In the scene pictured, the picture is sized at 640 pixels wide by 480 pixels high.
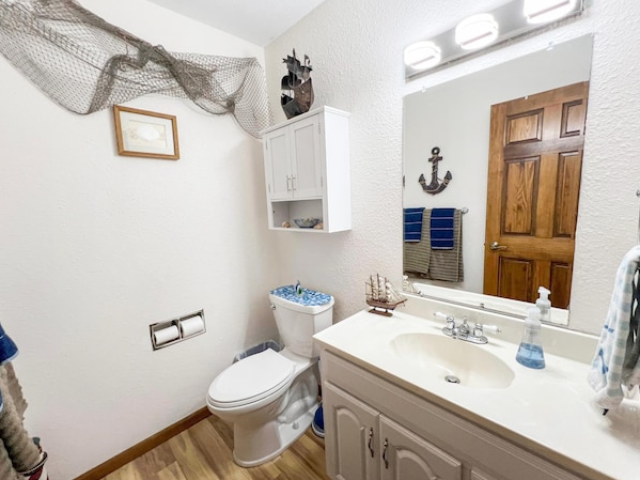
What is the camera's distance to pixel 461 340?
1134mm

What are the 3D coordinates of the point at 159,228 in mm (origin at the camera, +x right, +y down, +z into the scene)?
(-921, -68, 1573)

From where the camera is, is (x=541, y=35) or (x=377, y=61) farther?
(x=377, y=61)

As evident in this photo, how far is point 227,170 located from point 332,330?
4.07 feet

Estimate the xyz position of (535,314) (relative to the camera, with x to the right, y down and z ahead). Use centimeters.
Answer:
(74, 26, 95)

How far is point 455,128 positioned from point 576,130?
1.32 feet

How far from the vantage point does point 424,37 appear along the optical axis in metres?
1.23

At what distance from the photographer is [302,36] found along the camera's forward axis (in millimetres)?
1707

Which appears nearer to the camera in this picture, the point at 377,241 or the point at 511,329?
the point at 511,329

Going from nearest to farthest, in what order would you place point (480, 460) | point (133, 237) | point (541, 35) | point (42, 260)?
1. point (480, 460)
2. point (541, 35)
3. point (42, 260)
4. point (133, 237)

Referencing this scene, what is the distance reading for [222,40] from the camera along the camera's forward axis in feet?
5.79

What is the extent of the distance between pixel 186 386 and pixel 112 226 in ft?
3.54

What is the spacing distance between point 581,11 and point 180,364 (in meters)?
2.41

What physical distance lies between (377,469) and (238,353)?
3.97 ft

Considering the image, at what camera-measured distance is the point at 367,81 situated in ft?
4.76

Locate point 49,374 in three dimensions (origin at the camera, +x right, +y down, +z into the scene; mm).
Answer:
(-1278, 636, 1286)

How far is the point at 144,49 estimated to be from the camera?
143 centimetres

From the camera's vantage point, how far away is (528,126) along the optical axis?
102 cm

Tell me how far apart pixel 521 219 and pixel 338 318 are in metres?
1.14

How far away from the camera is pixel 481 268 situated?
1187 millimetres

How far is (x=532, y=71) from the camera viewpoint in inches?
39.4

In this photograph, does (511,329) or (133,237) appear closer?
(511,329)

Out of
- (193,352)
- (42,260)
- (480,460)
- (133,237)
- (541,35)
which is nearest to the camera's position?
(480,460)
